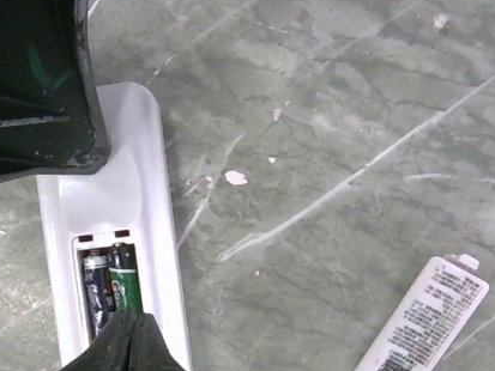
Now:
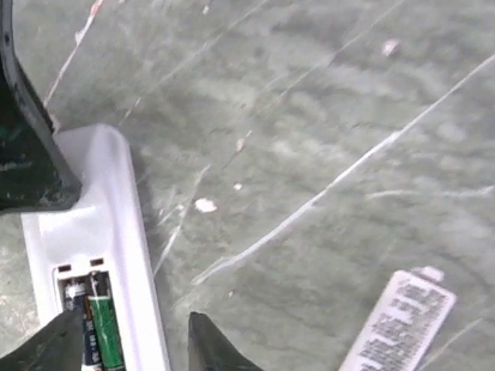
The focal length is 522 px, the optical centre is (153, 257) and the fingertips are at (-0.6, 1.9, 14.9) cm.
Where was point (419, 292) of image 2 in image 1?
[453, 279]
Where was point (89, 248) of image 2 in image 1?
[114, 217]
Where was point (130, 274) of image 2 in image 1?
[156, 248]
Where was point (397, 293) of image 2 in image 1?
[432, 280]
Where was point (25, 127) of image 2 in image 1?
[73, 75]
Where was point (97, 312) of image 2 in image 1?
[120, 288]
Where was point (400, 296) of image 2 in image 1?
[435, 282]
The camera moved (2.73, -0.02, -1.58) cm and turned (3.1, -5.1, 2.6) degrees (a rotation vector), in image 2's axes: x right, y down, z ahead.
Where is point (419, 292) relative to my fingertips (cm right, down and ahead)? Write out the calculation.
In image 1: (453, 279)
Lens distortion: small
Corrected for the turn = (453, 279) rotated by (-3.1, 5.1, -2.6) degrees = (521, 294)
Shift in x = 521 - 419 = 102 px
Pixels from centre = 521 - 153 = 368 px
Depth = (focal length * move right - pixels from centre * move ahead) / shift = (522 * 2.73 - 368 * (-1.58)) / 102 = (1425.06 - (-581.44)) / 102 = 2006.5 / 102 = 19.7 cm
Right of the camera = (x - centre x) * depth / focal length = (419 - 153) * 19.7 / 522 = 10.0 cm
Down from the camera = (y - centre y) * depth / focal length = (292 - 257) * 19.7 / 522 = 1.3 cm
Offset = (right, down, depth) - fingertips = (10.0, 1.3, 19.7) - (-0.6, 1.9, 14.9) = (10.6, -0.6, 4.8) cm
If I closed now, would that point be between the fingertips? no
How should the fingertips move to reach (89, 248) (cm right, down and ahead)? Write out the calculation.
In image 1: (114, 217)
Lens distortion: small
Corrected for the turn = (114, 217) rotated by (-3.1, 5.1, -2.6) degrees = (159, 246)
Shift in x = 159 - 89 = 70 px
Pixels from centre = 159 - 153 = 6 px
Depth = (focal length * move right - pixels from centre * move ahead) / shift = (522 * 2.73 - 6 * (-1.58)) / 70 = (1425.06 - (-9.48)) / 70 = 1434.54 / 70 = 20.5 cm
Right of the camera = (x - centre x) * depth / focal length = (89 - 153) * 20.5 / 522 = -2.5 cm
Down from the camera = (y - centre y) * depth / focal length = (248 - 257) * 20.5 / 522 = -0.4 cm
Offset = (right, down, depth) - fingertips = (-2.5, -0.4, 20.5) - (-0.6, 1.9, 14.9) = (-1.9, -2.3, 5.6) cm
If I closed now, would that point be between the fingertips? no
